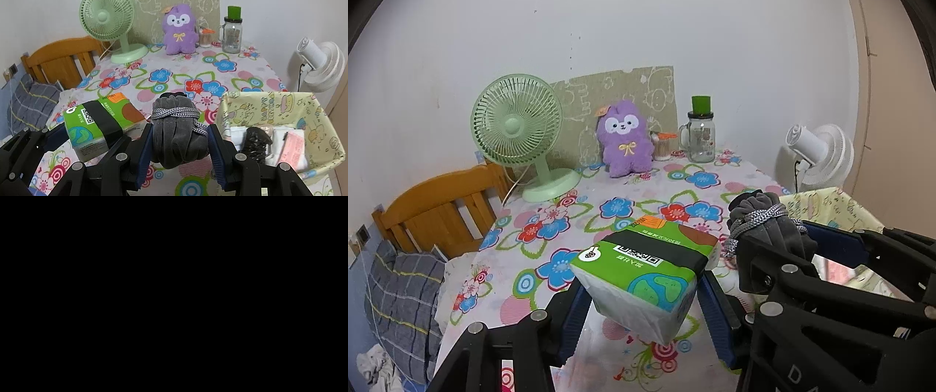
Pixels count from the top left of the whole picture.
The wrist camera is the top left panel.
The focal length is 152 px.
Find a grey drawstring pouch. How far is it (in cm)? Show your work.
Location: (178, 132)
Edges: (153, 131), (206, 130)
Span in the image = sqrt((206 - 153)**2 + (131 - 130)**2) = 53 px
True span ~ 4.0 cm
Distance from the camera = focal length * true span / span in the image = 152 * 4.0 / 53 = 11.5 cm
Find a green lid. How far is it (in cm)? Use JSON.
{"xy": [234, 12], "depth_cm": 47.5}
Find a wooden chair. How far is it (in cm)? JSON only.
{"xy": [61, 58], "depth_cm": 72.8}
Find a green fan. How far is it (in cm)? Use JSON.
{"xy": [107, 19], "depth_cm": 42.3}
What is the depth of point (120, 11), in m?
0.420
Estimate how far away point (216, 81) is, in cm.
42.9
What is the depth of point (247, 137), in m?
0.218
